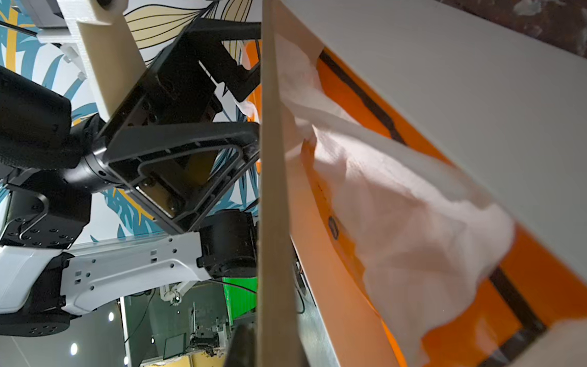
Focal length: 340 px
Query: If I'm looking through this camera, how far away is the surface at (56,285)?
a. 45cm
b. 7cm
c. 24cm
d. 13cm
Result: a
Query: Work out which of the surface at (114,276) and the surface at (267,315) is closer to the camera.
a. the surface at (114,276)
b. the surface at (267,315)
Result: b
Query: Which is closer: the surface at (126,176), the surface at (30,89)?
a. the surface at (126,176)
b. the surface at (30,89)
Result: a
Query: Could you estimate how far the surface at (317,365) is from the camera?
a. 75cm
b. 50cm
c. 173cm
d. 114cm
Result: b
